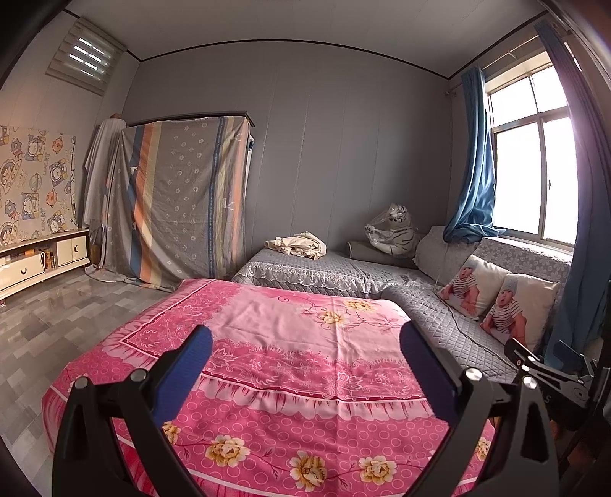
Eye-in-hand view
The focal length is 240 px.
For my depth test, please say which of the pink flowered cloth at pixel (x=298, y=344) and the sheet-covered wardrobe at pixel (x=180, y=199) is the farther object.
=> It's the sheet-covered wardrobe.
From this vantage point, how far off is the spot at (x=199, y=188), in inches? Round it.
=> Maybe 73 inches.
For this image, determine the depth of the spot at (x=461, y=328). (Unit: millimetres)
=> The spot at (x=461, y=328) sits about 907 millimetres away.
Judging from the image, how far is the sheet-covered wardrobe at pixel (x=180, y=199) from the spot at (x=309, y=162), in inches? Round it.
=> 53 inches or so.
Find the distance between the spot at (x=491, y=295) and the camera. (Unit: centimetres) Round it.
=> Approximately 102 centimetres.
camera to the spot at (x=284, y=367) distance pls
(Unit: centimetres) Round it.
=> The depth is 40 centimetres.
